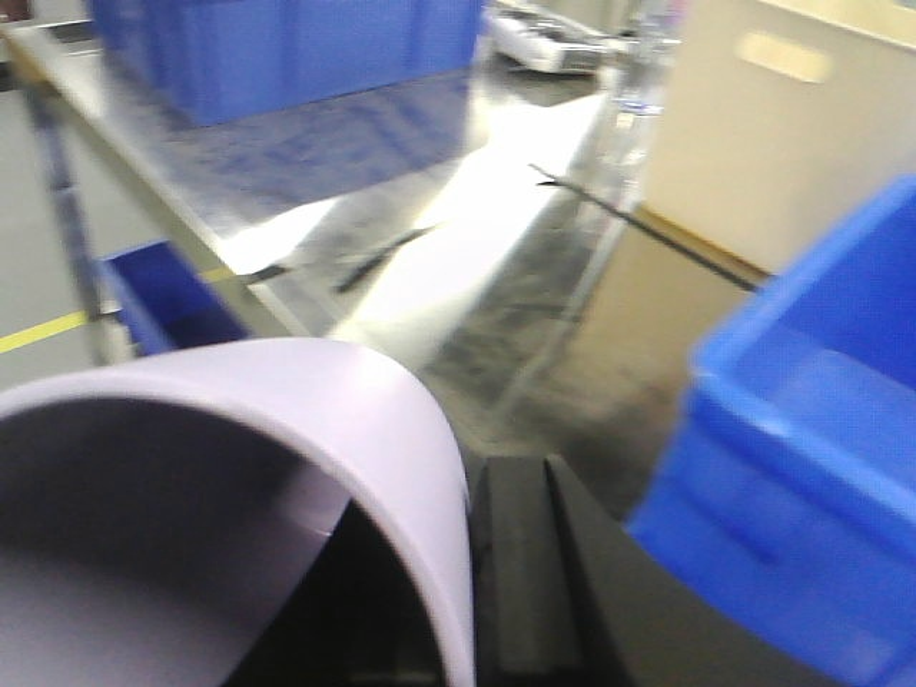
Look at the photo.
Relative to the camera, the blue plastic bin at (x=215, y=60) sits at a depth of 73.1 centimeters.
